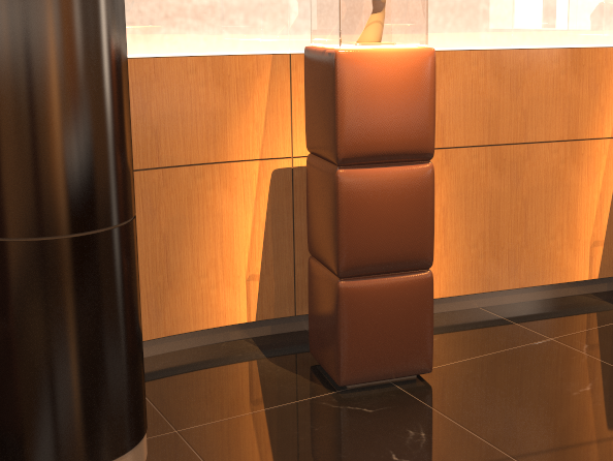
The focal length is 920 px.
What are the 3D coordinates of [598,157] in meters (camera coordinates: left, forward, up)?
(-1.66, 5.12, 0.41)

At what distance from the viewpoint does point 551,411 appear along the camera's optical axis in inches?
150

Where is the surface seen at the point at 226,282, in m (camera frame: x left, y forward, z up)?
(0.40, 4.62, -0.26)

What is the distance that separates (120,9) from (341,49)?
0.99 metres

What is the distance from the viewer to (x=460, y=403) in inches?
155

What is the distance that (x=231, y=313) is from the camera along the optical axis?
466 centimetres

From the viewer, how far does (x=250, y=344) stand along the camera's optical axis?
469cm

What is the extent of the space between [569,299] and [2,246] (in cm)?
338

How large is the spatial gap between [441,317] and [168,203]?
1639 millimetres

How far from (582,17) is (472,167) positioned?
3.41ft

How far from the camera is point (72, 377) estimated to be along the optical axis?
3166 millimetres

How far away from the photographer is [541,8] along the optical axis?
4.82m

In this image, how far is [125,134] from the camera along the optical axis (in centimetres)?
320

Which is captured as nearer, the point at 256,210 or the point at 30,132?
the point at 30,132

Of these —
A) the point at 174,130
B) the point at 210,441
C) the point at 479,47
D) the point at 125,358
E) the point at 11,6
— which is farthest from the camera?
the point at 479,47

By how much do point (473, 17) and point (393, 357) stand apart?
1863 mm

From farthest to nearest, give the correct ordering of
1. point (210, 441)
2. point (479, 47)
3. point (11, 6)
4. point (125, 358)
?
1. point (479, 47)
2. point (210, 441)
3. point (125, 358)
4. point (11, 6)

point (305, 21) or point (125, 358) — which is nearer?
point (125, 358)

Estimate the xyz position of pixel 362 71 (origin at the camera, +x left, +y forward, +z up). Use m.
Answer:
(-0.23, 3.74, 0.65)

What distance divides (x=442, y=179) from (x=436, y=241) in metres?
0.34

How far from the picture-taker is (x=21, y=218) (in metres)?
3.01

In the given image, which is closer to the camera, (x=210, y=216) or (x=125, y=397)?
(x=125, y=397)

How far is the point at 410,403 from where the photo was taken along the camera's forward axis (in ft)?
12.9
